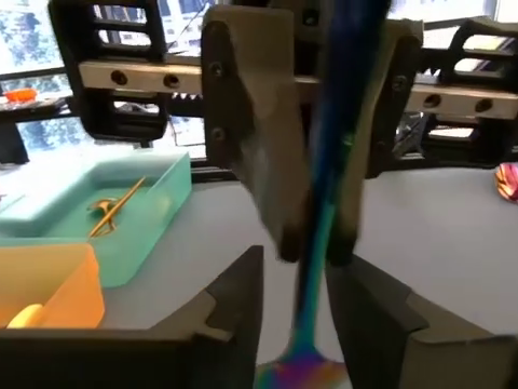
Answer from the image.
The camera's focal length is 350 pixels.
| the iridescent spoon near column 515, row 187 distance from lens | 16.2 inches. |
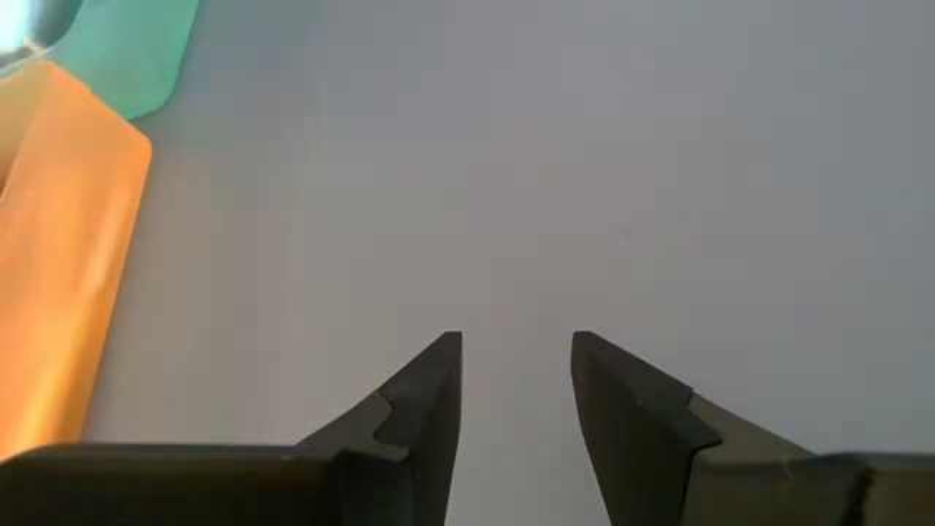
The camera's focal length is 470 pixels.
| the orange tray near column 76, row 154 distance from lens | 10.6 inches. |
